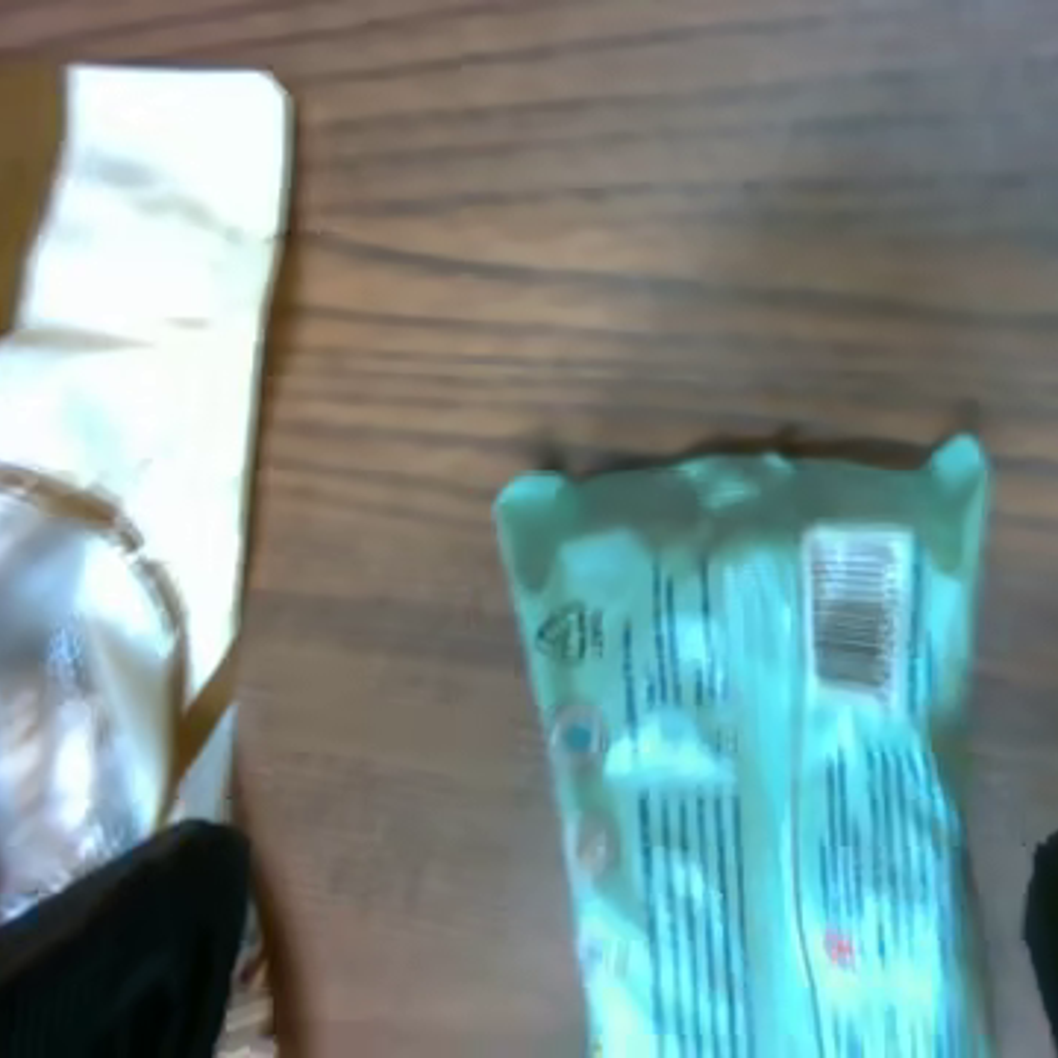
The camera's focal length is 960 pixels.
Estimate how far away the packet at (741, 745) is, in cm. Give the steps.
Physical size ~ 6.9 cm
Edge pixels: (545, 745), (962, 745)
Apparent size = 962 - 545 = 417 px
Distance from the camera = focal length * physical size / apparent size = 960 * 6.9 / 417 = 15.9 cm
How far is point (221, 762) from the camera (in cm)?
20.2
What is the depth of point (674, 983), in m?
0.163
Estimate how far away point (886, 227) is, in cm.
15.2
